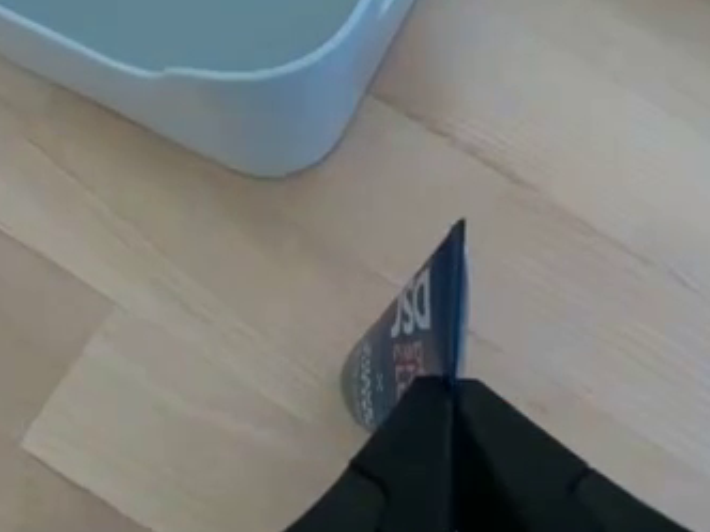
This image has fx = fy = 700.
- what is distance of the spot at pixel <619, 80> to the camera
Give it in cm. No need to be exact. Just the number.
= 22
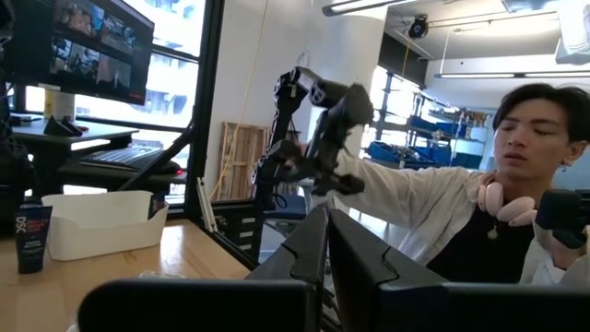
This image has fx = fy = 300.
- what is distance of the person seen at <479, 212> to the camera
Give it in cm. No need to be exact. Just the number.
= 60
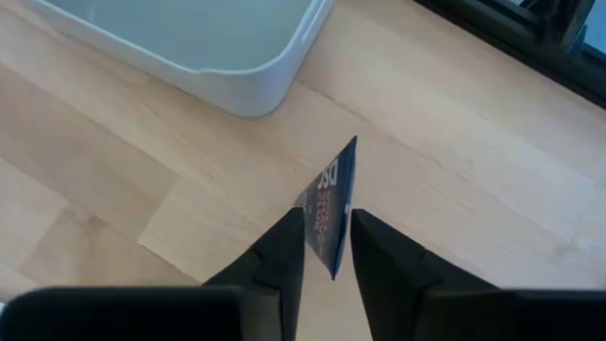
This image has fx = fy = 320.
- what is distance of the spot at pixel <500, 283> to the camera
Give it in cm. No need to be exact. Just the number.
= 20
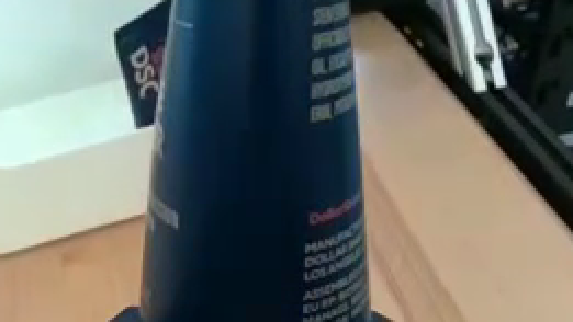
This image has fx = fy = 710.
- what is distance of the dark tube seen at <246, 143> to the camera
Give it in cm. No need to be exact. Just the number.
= 8
